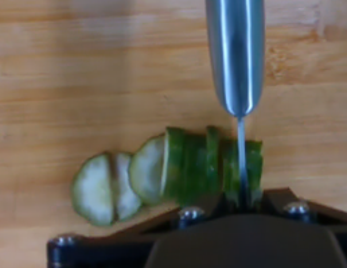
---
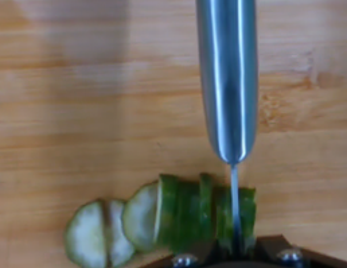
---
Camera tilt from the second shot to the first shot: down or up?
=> Down
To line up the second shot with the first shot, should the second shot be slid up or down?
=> Up
